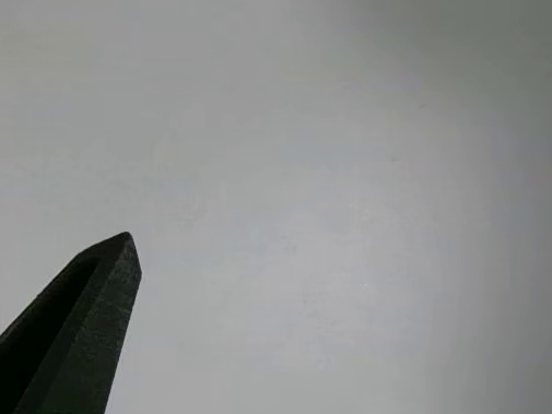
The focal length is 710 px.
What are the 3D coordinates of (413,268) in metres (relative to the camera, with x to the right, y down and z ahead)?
(0.057, 0.025, 0.288)

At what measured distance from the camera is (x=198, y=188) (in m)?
0.30

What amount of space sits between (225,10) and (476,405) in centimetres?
19.1

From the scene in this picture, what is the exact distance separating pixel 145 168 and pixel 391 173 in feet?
0.33

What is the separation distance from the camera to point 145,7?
0.29m

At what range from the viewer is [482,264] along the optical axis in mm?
283

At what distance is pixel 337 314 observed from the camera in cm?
29.8

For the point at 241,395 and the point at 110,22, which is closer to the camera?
the point at 110,22

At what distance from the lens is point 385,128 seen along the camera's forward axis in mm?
280

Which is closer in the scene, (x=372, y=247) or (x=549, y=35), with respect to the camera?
(x=549, y=35)

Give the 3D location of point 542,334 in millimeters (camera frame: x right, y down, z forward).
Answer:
(111, 53, 283)

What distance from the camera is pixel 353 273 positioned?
0.29m

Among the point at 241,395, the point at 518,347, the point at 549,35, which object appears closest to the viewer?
the point at 549,35

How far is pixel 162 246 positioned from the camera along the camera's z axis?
1.008ft

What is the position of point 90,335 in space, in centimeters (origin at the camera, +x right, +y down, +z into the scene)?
(-2.7, 1.9, 10.7)

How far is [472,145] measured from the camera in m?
0.28

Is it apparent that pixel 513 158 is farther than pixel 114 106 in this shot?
No

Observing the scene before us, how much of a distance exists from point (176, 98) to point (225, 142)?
0.03 m

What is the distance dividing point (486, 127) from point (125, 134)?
0.474ft

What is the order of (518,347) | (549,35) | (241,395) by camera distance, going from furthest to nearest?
(241,395) → (518,347) → (549,35)

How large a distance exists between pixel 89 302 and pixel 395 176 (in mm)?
191

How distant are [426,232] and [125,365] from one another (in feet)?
0.48

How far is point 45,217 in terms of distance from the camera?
1.034ft
